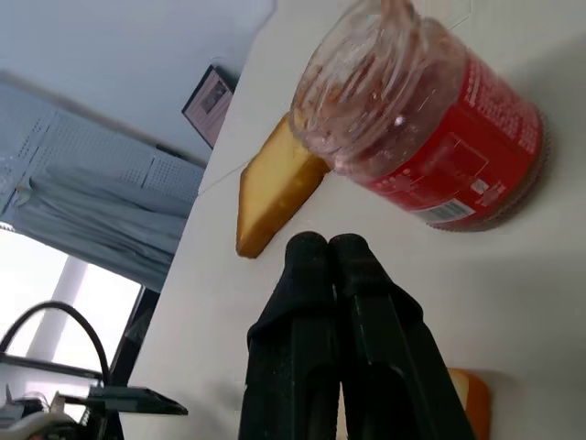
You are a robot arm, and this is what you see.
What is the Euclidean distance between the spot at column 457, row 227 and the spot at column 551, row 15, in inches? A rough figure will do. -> 4 inches
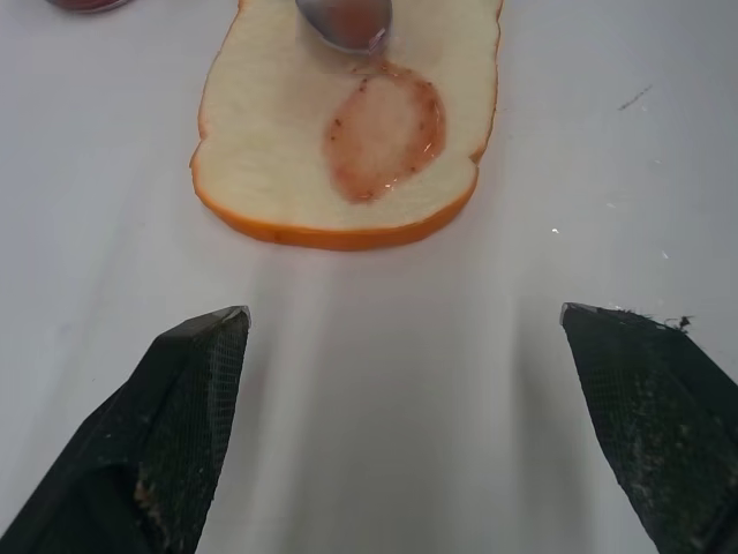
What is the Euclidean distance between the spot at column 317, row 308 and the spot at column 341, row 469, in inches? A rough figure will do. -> 2 inches
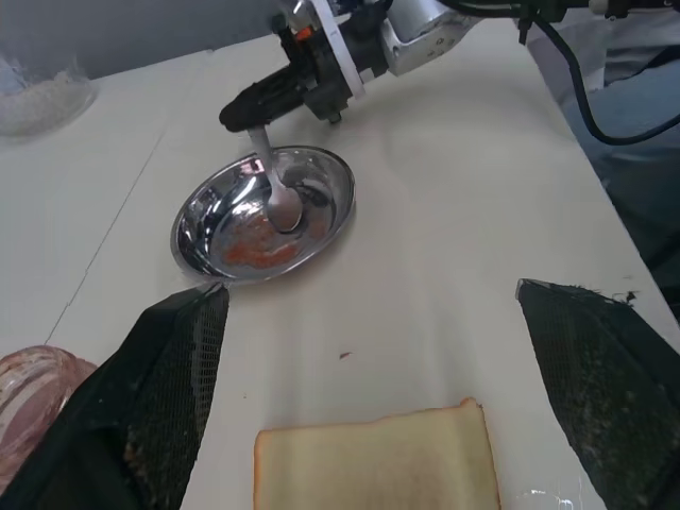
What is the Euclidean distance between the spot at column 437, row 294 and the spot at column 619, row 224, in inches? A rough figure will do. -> 5 inches
